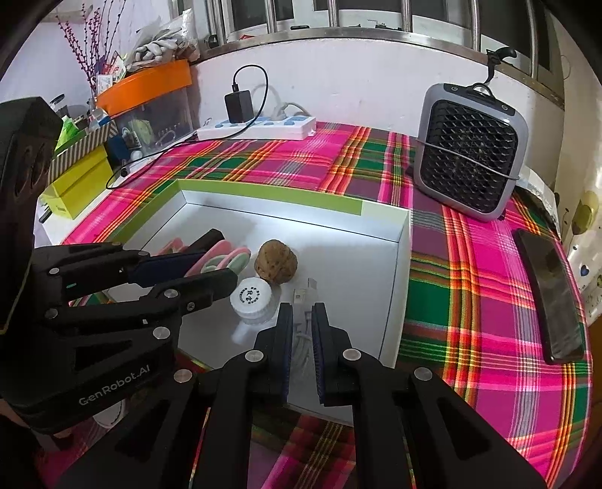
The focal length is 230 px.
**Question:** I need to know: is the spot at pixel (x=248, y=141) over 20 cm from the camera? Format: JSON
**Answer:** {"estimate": true}

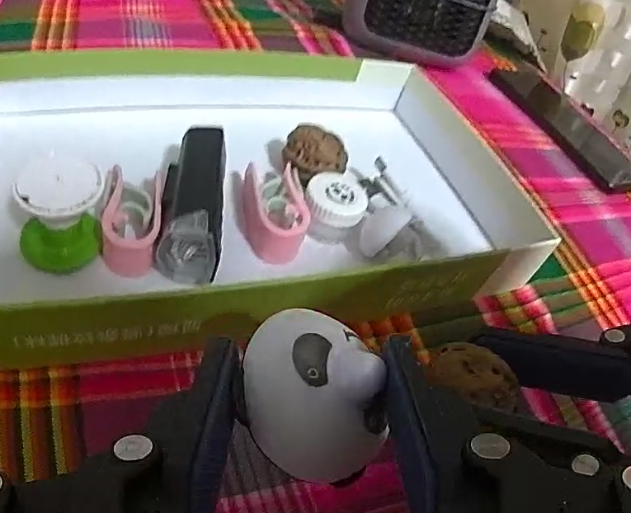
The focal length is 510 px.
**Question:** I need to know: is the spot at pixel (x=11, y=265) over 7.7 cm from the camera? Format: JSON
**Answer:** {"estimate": true}

